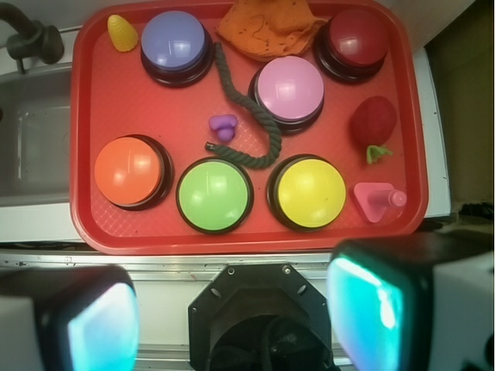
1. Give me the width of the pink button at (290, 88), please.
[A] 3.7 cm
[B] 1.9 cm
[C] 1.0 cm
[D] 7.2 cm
[D]
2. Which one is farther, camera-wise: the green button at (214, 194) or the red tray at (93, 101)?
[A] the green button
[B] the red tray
[B]
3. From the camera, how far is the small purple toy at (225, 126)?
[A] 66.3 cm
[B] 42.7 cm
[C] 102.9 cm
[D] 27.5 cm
[D]
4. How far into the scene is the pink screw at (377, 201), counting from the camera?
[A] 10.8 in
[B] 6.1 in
[A]
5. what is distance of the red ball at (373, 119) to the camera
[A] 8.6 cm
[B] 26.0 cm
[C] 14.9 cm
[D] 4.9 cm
[B]
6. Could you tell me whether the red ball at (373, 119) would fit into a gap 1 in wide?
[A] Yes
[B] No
[B]
